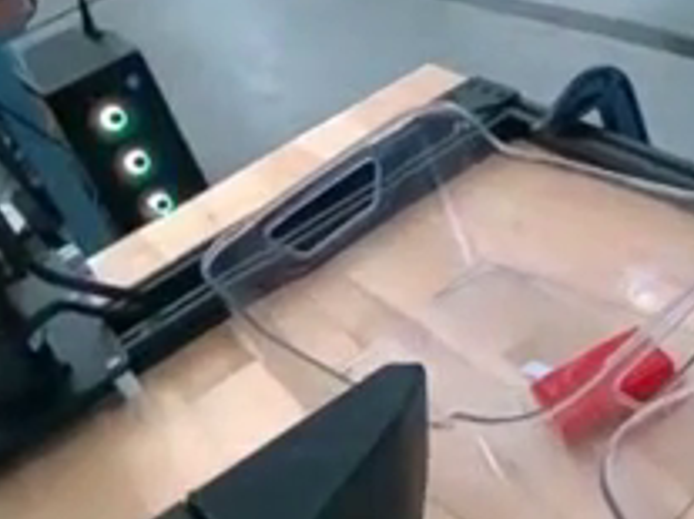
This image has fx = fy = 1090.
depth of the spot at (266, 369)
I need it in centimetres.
About 66.1 centimetres.
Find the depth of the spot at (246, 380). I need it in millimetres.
About 661 millimetres.
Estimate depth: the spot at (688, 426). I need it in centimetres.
About 48.4 centimetres.
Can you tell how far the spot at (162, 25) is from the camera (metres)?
About 4.479 metres.
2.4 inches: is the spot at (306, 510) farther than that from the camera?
Yes.
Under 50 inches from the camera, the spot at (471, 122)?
Yes.
